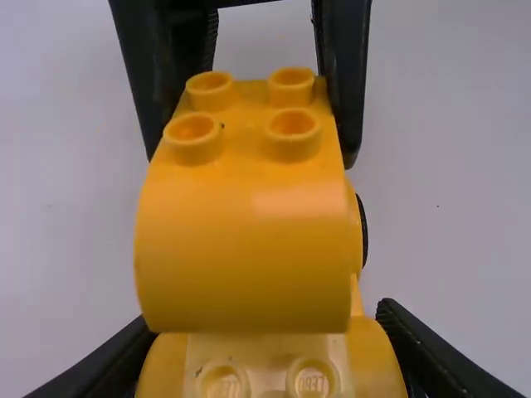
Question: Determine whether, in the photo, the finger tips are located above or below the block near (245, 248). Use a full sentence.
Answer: In the photo, the finger tips are below the block near (245, 248).

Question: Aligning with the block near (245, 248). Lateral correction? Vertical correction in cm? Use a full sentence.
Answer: Aiming the tool tip at the block near (245, 248) without moving forward requires 0.5 cm left and 4.4 cm up.

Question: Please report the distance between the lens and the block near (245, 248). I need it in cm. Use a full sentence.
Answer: The estimated depth of the block near (245, 248) from the camera is 5.1 cm.

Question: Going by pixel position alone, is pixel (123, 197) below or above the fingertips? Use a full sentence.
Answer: In the 2D image, pixel (123, 197) is above the fingertips.

